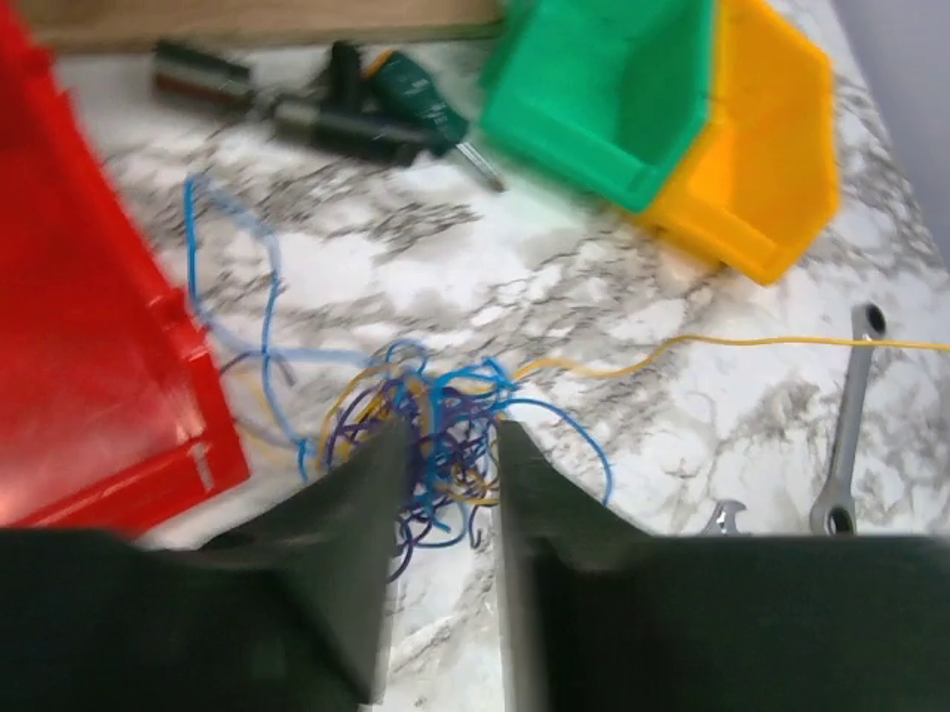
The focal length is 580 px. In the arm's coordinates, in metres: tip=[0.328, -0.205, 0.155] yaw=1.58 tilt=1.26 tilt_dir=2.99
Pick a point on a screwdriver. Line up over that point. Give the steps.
Screwdriver: pixel (404, 89)
Spot straight below the gripper: (330, 494)
Gap right in the picture ≈ 0.012 m
Gap up in the picture ≈ 0.206 m
Picture right, in the arm's axes = (cos(yaw), sin(yaw)) = (cos(1.58), sin(1.58)) = (-0.009, 1.000)
Picture up, in the arm's axes = (-sin(yaw), cos(yaw)) = (-1.000, -0.009)
Move = gap right × picture right + gap up × picture up = 0.012 × (-0.009, 1.000) + 0.206 × (-1.000, -0.009) = (-0.206, 0.010) m
Goal = tip + move = (0.328, -0.205) + (-0.206, 0.010) = (0.122, -0.195) m
Length of the move = √((-0.206)² + 0.010²) = 0.206 m
Lined up before the move (within 0.02 m)? 0.206 ≥ 0.02, so no
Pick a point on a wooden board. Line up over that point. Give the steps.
Wooden board: pixel (70, 25)
Spot straight below the gripper: (330, 494)
Gap right in the picture ≈ -0.135 m
Gap up in the picture ≈ 0.190 m
Picture right, in the arm's axes = (cos(yaw), sin(yaw)) = (cos(1.58), sin(1.58)) = (-0.009, 1.000)
Picture up, in the arm's axes = (-sin(yaw), cos(yaw)) = (-1.000, -0.009)
Move = gap right × picture right + gap up × picture up = -0.135 × (-0.009, 1.000) + 0.190 × (-1.000, -0.009) = (-0.189, -0.137) m
Goal = tip + move = (0.328, -0.205) + (-0.189, -0.137) = (0.139, -0.342) m
Length of the move = √((-0.189)² + (-0.137)²) = 0.233 m
Lined up before the move (within 0.02 m)? 0.233 ≥ 0.02, so no
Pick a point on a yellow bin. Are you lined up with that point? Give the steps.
Yellow bin: pixel (750, 196)
Spot straight below the gripper: (330, 494)
Gap right in the picture ≈ 0.294 m
Gap up in the picture ≈ 0.237 m
Picture right, in the arm's axes = (cos(yaw), sin(yaw)) = (cos(1.58), sin(1.58)) = (-0.009, 1.000)
Picture up, in the arm's axes = (-sin(yaw), cos(yaw)) = (-1.000, -0.009)
Move = gap right × picture right + gap up × picture up = 0.294 × (-0.009, 1.000) + 0.237 × (-1.000, -0.009) = (-0.240, 0.292) m
Goal = tip + move = (0.328, -0.205) + (-0.240, 0.292) = (0.088, 0.087) m
Length of the move = √((-0.240)² + 0.292²) = 0.378 m
Lined up (within 0.02 m)? 0.378 ≥ 0.02, so no
